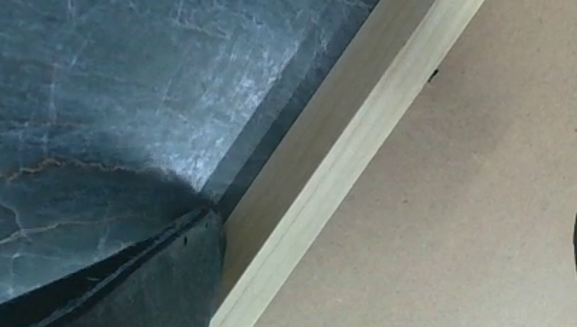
Query: Estimate the distance between the camera and the spot at pixel (93, 206). [m] No need to be exact. Number only.
Result: 0.14
Query: If I drew a straight line from the spot at pixel (172, 88) to the spot at pixel (192, 40), how long would it be? [m] No need to be exact. Number only.
Result: 0.01
Query: What's the distance from my viewpoint to the spot at pixel (344, 174)? [m] No need to be exact. Number only.
Result: 0.15
Query: Looking at this photo, what's the depth of the spot at pixel (192, 40)? [m] No need to be exact. Number only.
Result: 0.13
Query: Camera distance of the spot at pixel (172, 88)? [m] No need to be exact. Number only.
Result: 0.13
Query: How far away from the viewer does the spot at pixel (454, 263) sit? [m] No need to be exact. Number only.
Result: 0.19
Query: how far is it the spot at pixel (454, 263) to the spot at pixel (276, 184)
[m] No need to be exact. Number only.
Result: 0.07
Query: Depth of the spot at pixel (240, 61) from the viewer? [m] No need to be exact. Number only.
Result: 0.14
